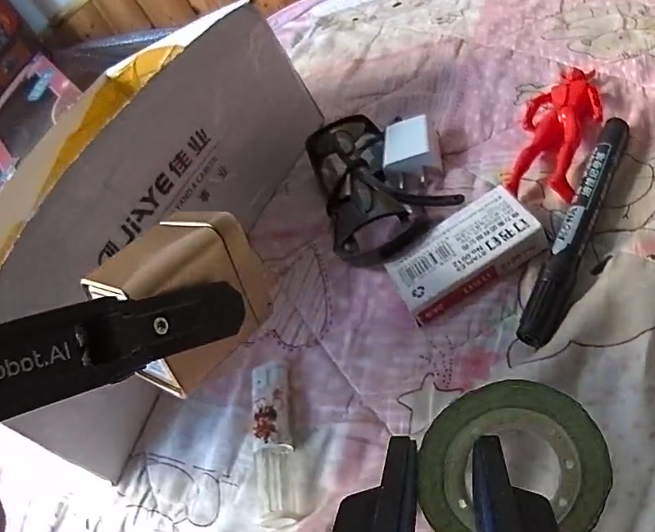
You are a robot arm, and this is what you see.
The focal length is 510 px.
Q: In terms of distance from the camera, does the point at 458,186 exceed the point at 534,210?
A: yes
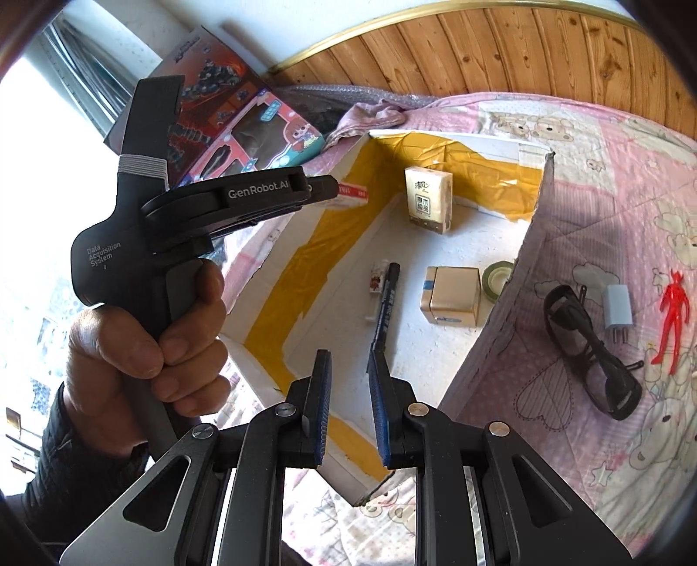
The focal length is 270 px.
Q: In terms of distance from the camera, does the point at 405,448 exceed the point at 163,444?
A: no
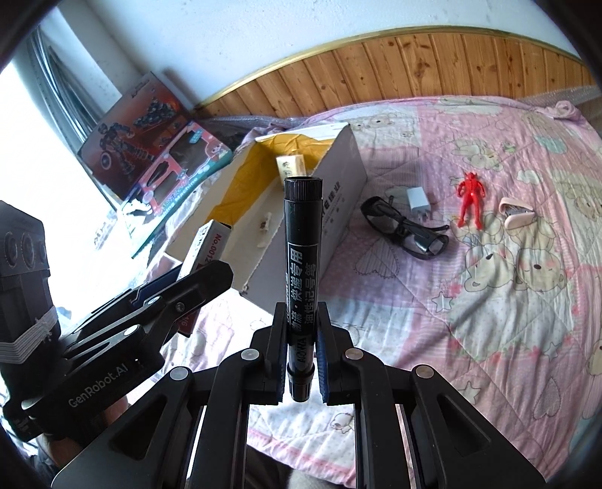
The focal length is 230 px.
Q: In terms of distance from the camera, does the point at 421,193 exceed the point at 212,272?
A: yes
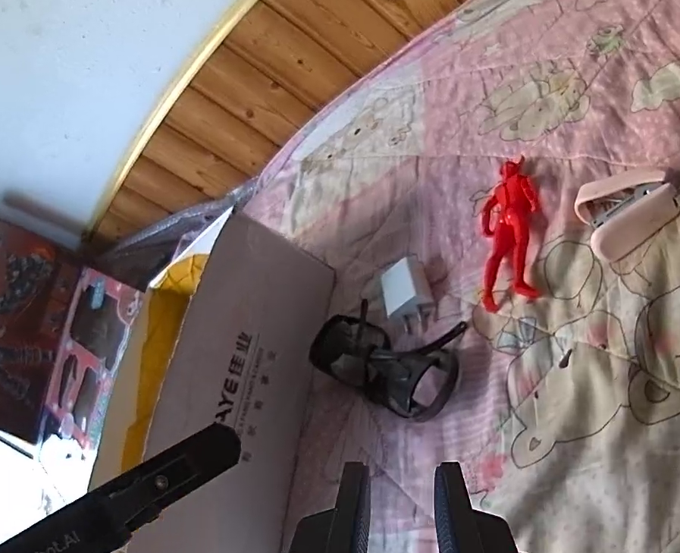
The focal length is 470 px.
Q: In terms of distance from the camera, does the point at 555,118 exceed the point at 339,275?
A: no
